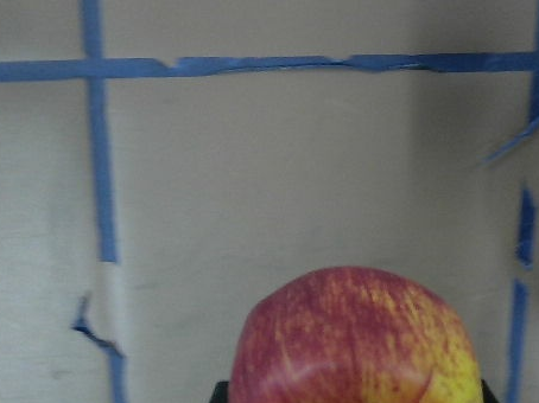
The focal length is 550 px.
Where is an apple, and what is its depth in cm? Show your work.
Location: (356, 383)
Edge pixels: (230, 379), (480, 379)
Span in the image = 480 - 230 = 250 px
True span ≈ 5.8 cm
Distance from the camera = focal length * true span / span in the image = 550 * 5.8 / 250 = 12.8 cm
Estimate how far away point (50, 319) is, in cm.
30.7
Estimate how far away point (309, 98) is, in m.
0.292
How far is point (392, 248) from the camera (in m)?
0.315
